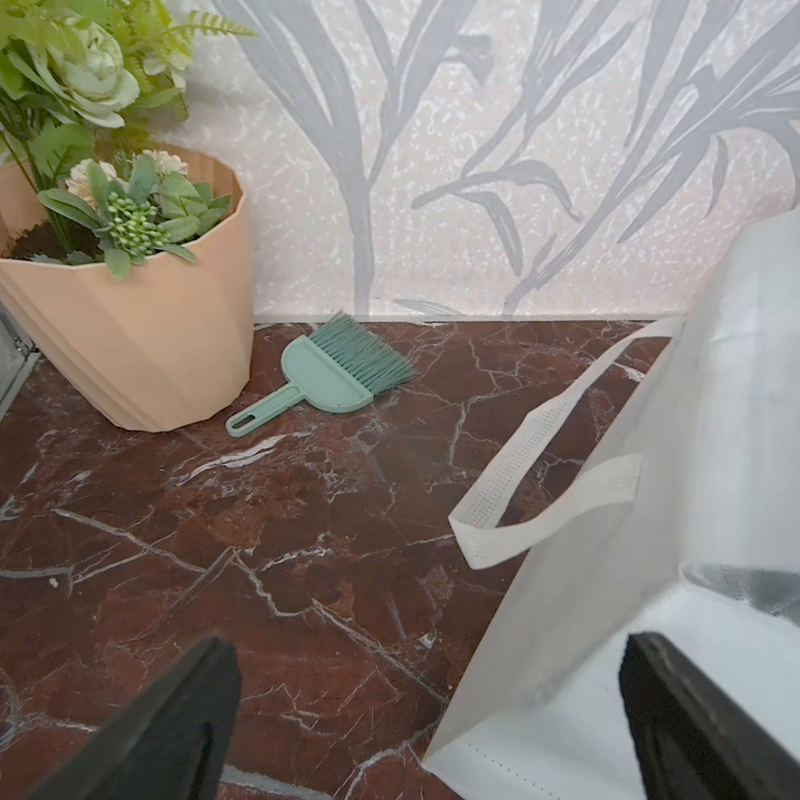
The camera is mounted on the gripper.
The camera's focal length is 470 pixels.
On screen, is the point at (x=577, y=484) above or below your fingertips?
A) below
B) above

B

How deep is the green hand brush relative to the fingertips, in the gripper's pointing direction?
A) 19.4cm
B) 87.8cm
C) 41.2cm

C

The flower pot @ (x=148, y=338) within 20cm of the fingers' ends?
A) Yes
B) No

B

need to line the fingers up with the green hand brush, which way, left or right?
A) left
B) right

A

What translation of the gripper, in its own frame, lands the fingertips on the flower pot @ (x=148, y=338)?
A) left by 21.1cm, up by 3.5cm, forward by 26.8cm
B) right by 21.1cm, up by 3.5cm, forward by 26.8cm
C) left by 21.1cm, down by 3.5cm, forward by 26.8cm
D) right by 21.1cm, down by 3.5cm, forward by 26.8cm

C

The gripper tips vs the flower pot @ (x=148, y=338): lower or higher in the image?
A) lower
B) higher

A

